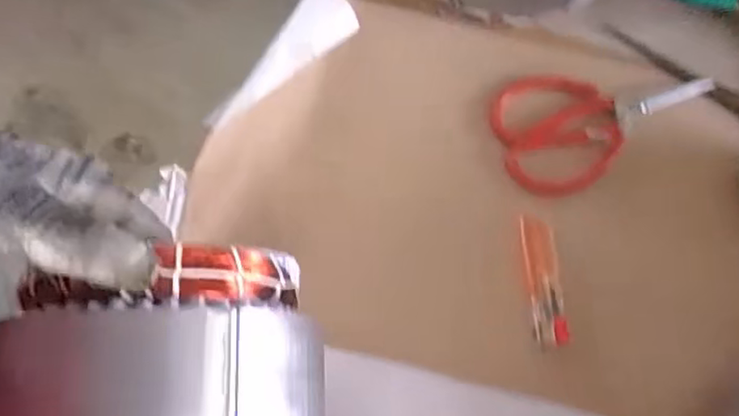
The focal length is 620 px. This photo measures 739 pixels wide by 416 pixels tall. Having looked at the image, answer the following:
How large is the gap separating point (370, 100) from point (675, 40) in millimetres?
234

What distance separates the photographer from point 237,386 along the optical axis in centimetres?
26.5

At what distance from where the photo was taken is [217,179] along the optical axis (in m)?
0.408

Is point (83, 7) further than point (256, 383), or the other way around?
point (83, 7)

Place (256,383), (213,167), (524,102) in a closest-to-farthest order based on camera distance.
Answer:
(256,383)
(213,167)
(524,102)

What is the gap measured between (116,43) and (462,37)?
1.123 m

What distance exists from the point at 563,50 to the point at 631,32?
5.5cm

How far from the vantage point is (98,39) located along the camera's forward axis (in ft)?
4.458

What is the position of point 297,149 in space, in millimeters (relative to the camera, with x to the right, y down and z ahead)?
(-49, -40, 421)

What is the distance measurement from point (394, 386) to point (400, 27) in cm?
25.3

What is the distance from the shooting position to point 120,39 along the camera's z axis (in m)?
1.360

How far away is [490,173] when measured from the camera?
1.425ft

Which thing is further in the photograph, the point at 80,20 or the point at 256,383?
the point at 80,20

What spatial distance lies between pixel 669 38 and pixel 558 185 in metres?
0.147

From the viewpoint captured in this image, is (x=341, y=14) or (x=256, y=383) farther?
(x=341, y=14)

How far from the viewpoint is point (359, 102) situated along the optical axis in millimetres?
435

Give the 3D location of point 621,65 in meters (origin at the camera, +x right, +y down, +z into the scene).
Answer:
(0.187, -0.106, 0.462)

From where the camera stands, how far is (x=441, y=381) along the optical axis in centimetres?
39.3

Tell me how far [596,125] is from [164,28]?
114.3cm

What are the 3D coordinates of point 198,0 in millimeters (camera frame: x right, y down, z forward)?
(-368, -446, 1336)

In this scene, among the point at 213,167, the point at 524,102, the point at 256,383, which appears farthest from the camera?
the point at 524,102

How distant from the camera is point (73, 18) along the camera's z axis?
52.93 inches

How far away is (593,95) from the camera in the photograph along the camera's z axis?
0.452m
